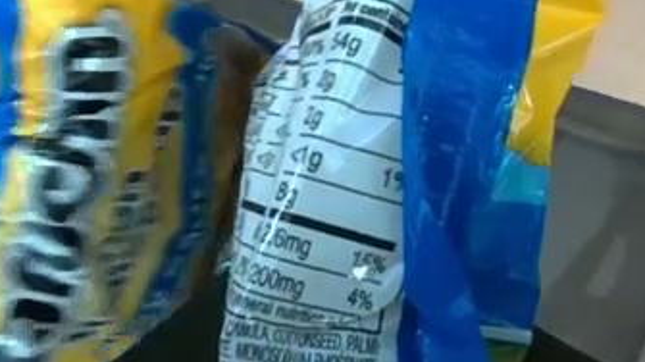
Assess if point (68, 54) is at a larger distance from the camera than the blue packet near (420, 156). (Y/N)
Y
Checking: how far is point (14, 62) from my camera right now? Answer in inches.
3.9 inches
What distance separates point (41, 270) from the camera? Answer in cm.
10.6 centimeters
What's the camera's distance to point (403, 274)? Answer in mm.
69 millimeters
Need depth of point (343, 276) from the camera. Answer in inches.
2.7 inches
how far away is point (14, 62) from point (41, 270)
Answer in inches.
1.4 inches
